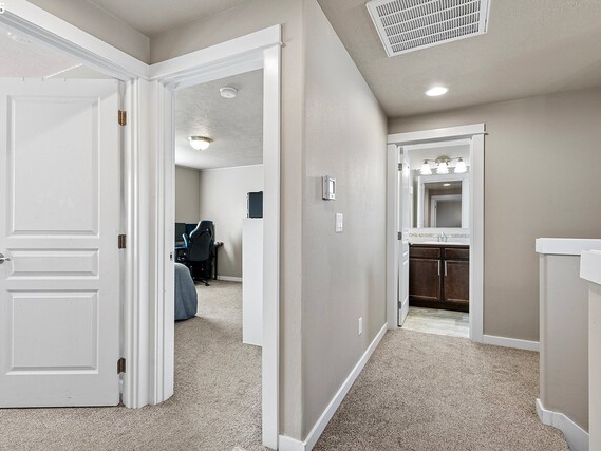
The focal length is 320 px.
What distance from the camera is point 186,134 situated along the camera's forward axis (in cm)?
435

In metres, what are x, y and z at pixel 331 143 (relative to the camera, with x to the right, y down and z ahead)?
(0.18, -0.48, 1.85)

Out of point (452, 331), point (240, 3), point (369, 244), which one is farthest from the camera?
point (452, 331)

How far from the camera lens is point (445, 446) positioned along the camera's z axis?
63.6 inches

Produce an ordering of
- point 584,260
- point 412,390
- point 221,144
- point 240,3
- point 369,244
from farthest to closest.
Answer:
point 221,144
point 369,244
point 412,390
point 240,3
point 584,260

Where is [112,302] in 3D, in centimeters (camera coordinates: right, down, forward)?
(-112, 46, 187)

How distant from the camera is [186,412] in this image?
6.08 feet

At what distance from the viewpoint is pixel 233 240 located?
22.2 ft

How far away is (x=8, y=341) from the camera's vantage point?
1.84 m

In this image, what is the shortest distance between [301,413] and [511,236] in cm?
262

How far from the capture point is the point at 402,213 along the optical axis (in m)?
3.59

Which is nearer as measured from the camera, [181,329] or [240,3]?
[240,3]

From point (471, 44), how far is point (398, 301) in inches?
96.6

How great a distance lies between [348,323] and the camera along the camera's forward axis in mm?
2163

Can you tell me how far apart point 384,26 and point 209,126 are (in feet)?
8.84

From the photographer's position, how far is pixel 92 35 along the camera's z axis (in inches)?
63.7

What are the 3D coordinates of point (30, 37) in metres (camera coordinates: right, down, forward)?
(-1.24, -0.86, 1.43)

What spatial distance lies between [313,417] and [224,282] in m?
5.11

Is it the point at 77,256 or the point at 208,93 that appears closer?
the point at 77,256

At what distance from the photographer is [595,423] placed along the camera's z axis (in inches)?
39.9

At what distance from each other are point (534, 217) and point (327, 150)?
231cm

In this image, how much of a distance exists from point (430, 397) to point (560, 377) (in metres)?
0.72

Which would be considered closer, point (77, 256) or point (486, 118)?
point (77, 256)
